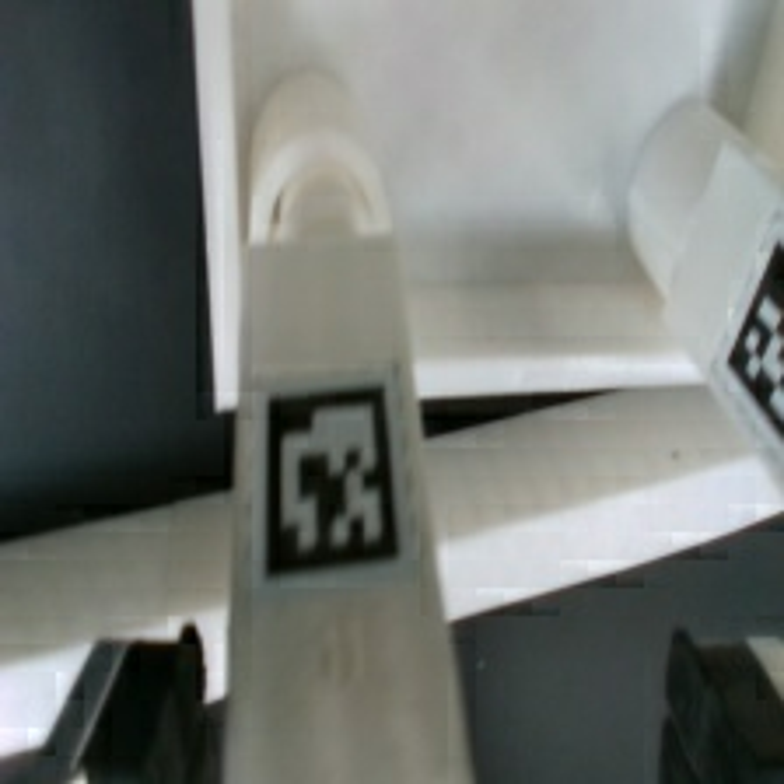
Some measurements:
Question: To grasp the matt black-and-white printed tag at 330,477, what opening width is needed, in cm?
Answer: 2

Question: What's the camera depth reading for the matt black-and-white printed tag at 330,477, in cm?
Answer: 9

